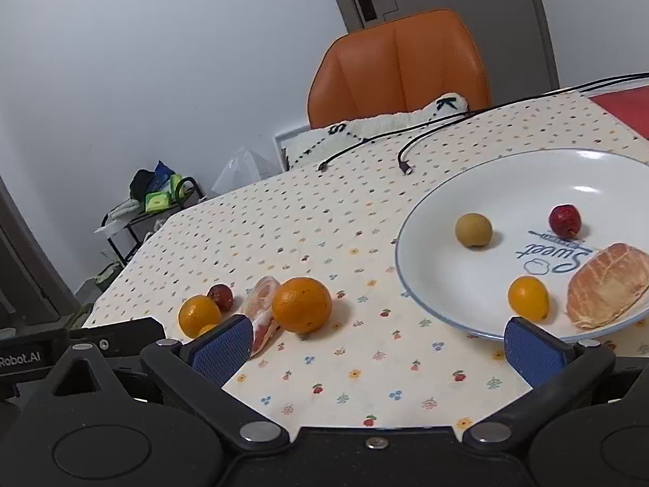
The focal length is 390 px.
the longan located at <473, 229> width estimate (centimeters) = 3
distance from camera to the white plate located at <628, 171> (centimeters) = 26
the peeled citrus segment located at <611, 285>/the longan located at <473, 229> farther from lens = longan
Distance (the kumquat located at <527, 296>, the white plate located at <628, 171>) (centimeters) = 14
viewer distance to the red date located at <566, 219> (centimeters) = 25
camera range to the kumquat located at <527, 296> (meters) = 0.21
